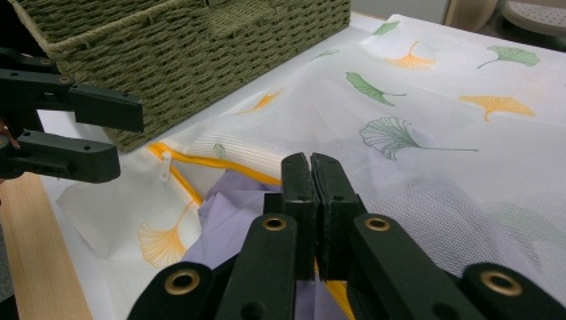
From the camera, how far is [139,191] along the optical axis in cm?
26.2

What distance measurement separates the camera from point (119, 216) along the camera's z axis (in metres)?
0.24

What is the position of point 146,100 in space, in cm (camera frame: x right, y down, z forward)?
(-13.5, -5.9, 28.8)

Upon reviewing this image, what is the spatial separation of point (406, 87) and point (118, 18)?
445 millimetres

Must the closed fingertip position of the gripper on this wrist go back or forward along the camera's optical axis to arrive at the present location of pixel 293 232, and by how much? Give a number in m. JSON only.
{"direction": "back", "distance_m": 0.046}

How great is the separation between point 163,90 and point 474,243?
0.29m

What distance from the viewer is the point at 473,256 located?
0.11 metres

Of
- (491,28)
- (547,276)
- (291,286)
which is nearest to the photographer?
(291,286)

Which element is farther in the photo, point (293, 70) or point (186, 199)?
point (293, 70)

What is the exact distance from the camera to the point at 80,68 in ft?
0.78

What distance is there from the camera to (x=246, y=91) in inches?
13.96

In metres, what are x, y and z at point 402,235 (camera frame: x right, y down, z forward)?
(0.027, 0.017, 0.065)

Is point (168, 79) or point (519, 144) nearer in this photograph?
point (519, 144)

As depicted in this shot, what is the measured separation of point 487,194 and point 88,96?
287mm

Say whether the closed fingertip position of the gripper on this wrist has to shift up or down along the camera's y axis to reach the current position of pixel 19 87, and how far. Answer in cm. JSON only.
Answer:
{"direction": "up", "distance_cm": 4.9}

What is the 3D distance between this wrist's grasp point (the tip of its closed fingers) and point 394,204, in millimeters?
49

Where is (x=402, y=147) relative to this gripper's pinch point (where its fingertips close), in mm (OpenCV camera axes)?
(95, -17, 138)

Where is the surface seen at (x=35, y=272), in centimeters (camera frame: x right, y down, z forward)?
(-19.2, 8.8, 22.5)

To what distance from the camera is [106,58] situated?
0.25 meters

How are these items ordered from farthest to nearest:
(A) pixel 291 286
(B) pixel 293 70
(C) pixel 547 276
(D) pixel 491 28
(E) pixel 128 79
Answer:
(D) pixel 491 28 → (B) pixel 293 70 → (E) pixel 128 79 → (C) pixel 547 276 → (A) pixel 291 286

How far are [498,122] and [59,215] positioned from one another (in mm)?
412

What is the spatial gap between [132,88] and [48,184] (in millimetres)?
133

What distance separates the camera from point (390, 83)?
1.073 feet

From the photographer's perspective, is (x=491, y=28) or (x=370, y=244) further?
(x=491, y=28)

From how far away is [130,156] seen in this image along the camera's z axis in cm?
29.6

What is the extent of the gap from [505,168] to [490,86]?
11.9 cm

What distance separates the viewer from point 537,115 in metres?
0.27
